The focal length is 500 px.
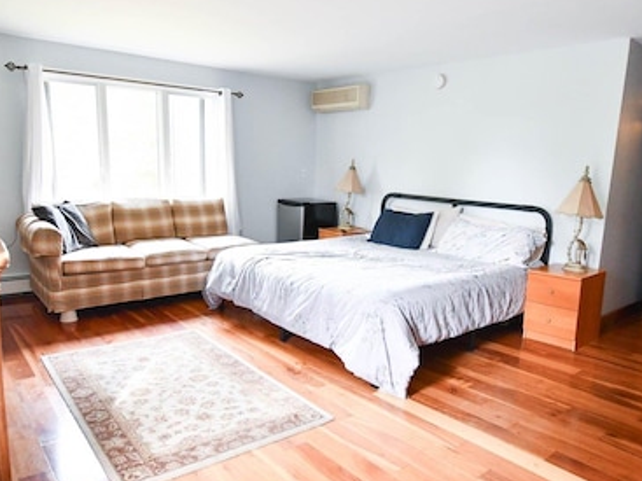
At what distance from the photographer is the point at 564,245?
410 cm

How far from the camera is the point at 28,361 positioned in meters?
3.21

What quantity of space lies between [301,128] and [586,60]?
10.8ft

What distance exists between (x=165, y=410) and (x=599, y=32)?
12.1 ft

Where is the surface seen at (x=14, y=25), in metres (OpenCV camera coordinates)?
(-2.29, -1.60, 3.85)

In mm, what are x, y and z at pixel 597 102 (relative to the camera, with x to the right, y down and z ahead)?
(2075, -1030, 3822)

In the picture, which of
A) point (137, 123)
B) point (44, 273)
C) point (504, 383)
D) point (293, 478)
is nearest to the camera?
point (293, 478)

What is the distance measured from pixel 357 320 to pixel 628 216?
272 cm

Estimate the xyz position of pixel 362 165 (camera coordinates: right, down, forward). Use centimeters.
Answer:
(48, -84, 574)

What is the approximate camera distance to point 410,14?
3.26 m

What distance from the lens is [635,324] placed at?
4266mm

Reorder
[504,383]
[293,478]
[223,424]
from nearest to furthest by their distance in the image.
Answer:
[293,478]
[223,424]
[504,383]

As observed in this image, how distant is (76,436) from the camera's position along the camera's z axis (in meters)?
2.34

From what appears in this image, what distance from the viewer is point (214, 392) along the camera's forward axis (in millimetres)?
2801

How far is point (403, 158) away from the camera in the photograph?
526 cm

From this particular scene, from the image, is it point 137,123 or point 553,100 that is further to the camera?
point 137,123

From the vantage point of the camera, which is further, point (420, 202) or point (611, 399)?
point (420, 202)

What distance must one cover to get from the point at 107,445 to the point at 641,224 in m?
4.46

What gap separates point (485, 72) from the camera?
448cm

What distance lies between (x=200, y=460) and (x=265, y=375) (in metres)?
0.91

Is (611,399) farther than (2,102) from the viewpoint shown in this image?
No

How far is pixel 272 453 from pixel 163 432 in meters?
0.56

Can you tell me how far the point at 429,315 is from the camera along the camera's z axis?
9.85 feet
